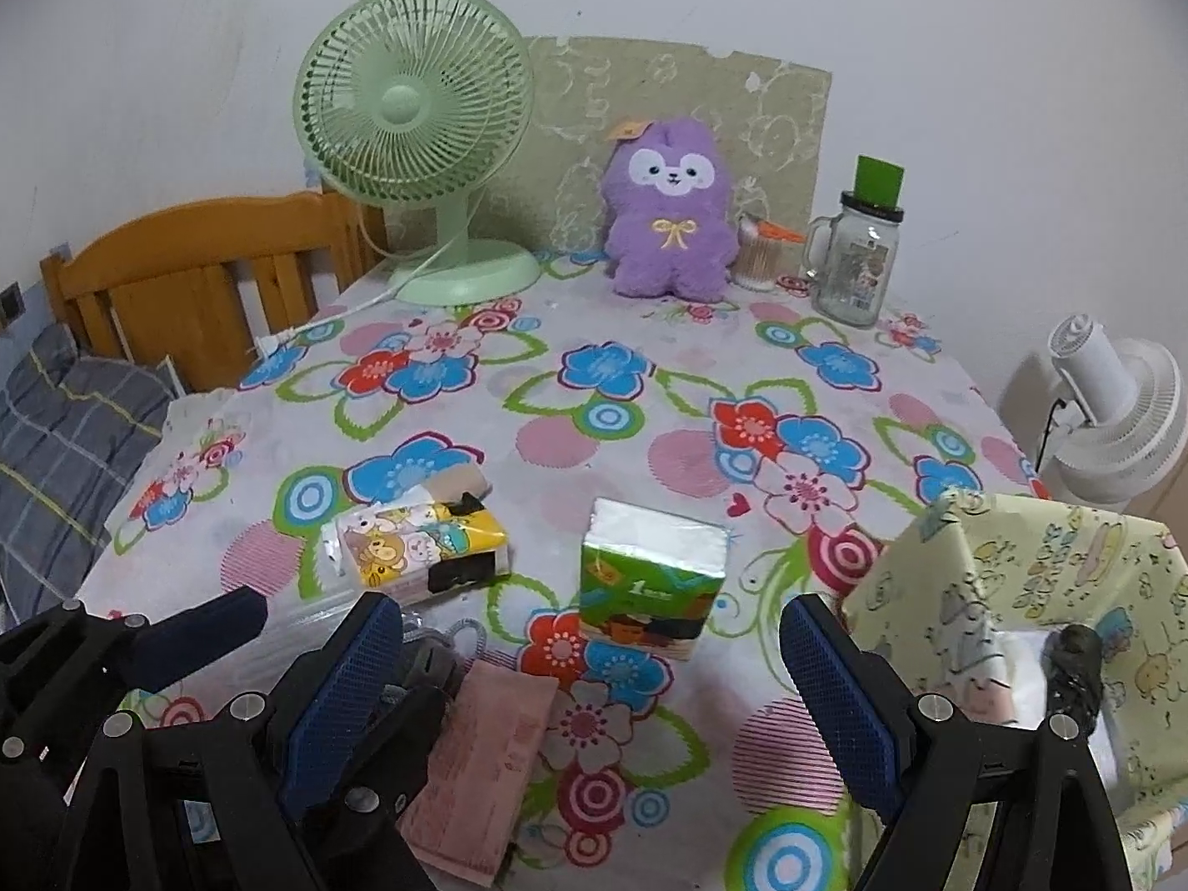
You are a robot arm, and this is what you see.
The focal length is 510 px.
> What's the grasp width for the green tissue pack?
Something like 2.0 inches.
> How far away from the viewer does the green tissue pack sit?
About 7.1 inches.
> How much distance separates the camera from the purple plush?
18.8 inches from the camera.
